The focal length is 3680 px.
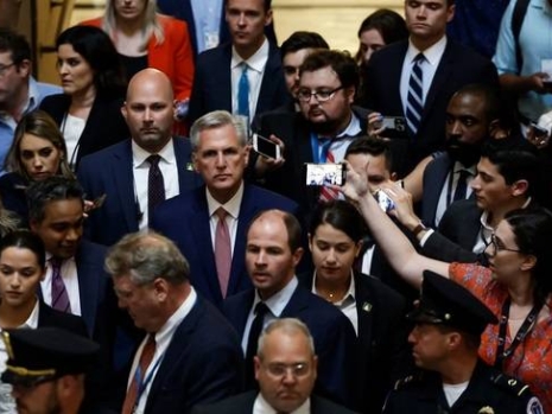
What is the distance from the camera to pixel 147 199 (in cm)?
1876

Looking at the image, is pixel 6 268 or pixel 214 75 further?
pixel 214 75

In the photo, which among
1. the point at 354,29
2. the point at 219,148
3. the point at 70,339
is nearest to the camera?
the point at 70,339

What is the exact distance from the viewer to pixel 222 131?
17.9 m

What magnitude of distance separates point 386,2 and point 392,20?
392 centimetres

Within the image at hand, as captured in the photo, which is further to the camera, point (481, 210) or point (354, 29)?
point (354, 29)

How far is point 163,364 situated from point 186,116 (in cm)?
659

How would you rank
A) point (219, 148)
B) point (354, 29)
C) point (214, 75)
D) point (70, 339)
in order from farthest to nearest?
point (354, 29), point (214, 75), point (219, 148), point (70, 339)

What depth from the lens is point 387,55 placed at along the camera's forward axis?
69.3 ft

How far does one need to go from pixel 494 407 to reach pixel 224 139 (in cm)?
360

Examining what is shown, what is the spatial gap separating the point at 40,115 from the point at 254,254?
120 inches

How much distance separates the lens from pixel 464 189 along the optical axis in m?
19.1

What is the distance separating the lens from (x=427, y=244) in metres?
17.3

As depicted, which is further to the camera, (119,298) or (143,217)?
(143,217)

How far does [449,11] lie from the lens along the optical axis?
2133cm

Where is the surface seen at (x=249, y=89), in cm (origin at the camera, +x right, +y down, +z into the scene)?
(-15, -68, 2123)

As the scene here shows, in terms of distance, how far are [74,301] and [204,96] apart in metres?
4.13

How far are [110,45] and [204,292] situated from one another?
124 inches

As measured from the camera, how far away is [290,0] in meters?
26.7

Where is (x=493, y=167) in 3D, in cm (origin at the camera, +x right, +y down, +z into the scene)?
(104, -19, 1766)

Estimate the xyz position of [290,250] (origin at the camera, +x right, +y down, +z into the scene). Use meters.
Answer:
(0.06, 0.19, 16.19)

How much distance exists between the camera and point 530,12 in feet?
71.3

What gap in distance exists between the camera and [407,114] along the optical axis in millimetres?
20817
